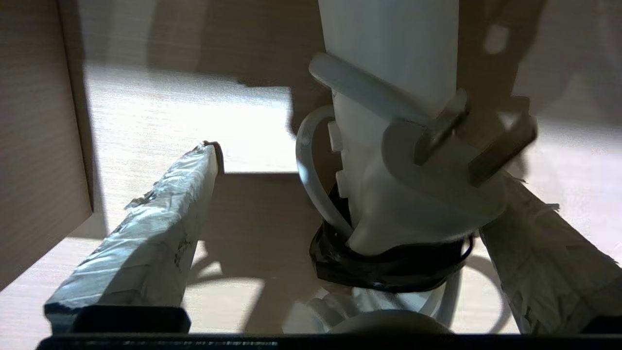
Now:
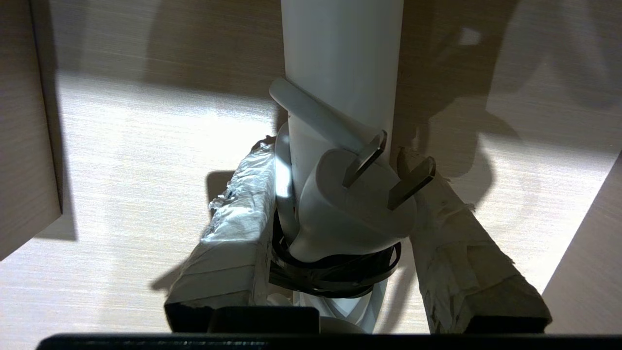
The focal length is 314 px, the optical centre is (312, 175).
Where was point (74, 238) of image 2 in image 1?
[106, 236]
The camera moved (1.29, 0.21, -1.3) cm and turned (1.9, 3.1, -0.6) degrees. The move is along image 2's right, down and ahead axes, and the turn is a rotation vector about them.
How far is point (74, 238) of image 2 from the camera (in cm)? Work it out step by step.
Same point in image 1: (106, 236)
Lens distortion: small
Corrected for the turn = (106, 236) rotated by (-1.9, -3.1, 0.6) degrees = (78, 247)
Parallax in y = 247 - 238 = 9 px, too small to triangulate
Estimated depth ≈ 17.7 cm
